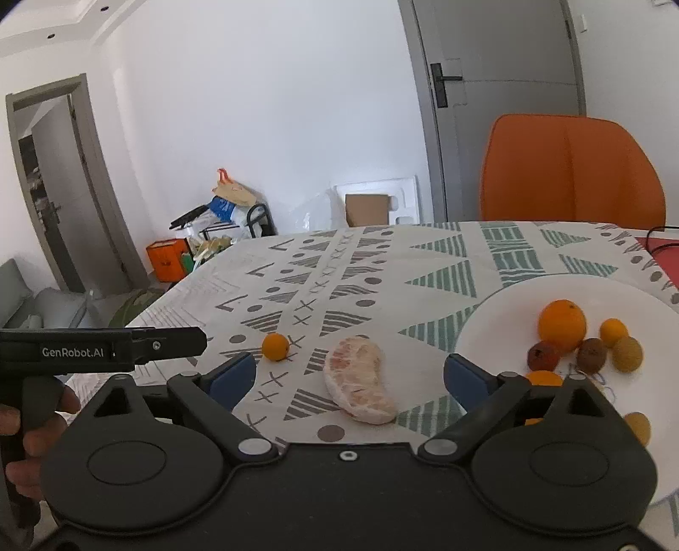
Operator: Which lies at a shorter distance from the camera: point (567, 162) or point (384, 352)?
Robot: Point (384, 352)
Operator: How far apart, point to point, are point (529, 265) and point (185, 128)? No need to be exact. Say it as you would aloud.
Robot: Two hundred twenty-three centimetres
Operator: Let me know the depth of point (367, 297). No need to be exact. Say it as you would aloud.
Robot: Thirty-three centimetres
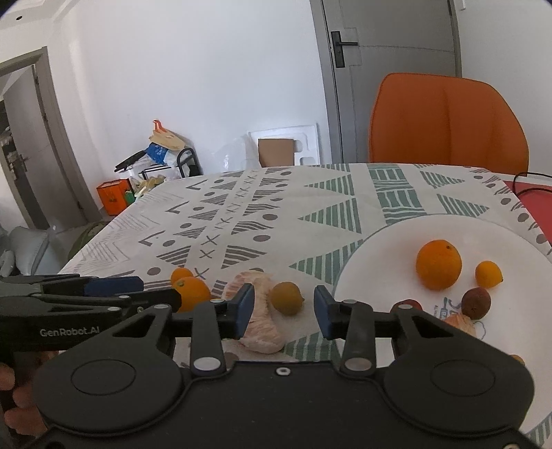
Operator: Which lies at a shorter distance from the camera: point (444, 262) or point (76, 115)?
Robot: Point (444, 262)
Operator: How far apart, point to point, are point (453, 252) and point (322, 24)? No need to be exact. Say it as you would aloud.
Robot: One hundred fifty-six centimetres
Operator: Let me know the depth of point (329, 285). No need to be exact. Say it as you would aloud.
Robot: Twenty-two centimetres
